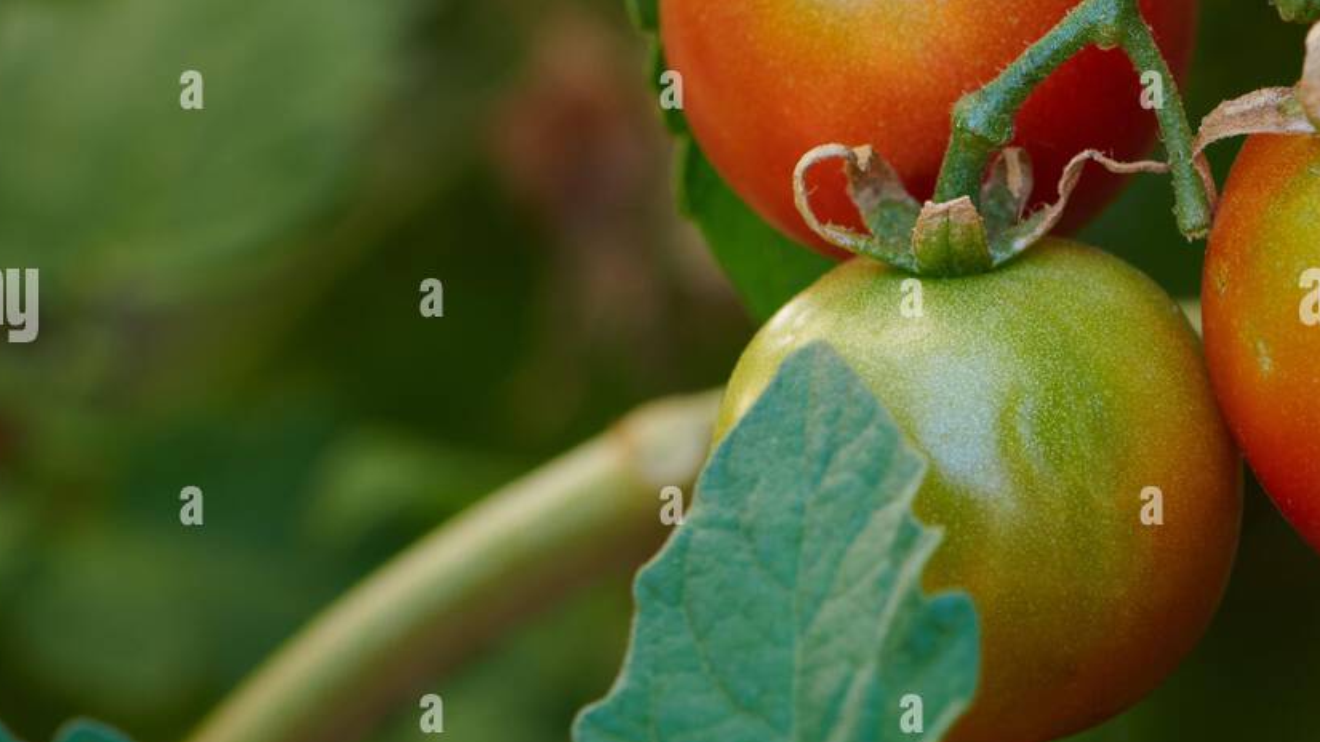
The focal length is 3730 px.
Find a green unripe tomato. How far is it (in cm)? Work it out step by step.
Position in the image: (1040, 469)
Endpoints: (863, 259), (1160, 677)
Span in pixels = sqrt((1160 - 863)^2 + (677 - 259)^2) = 513 px
Actual span: about 4.5 cm
Distance from the camera = focal length * actual span / span in pixels = 3730 * 4.5 / 513 = 32.7 cm
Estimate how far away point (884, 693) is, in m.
0.302
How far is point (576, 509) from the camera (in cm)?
44.1
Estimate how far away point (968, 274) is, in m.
0.331
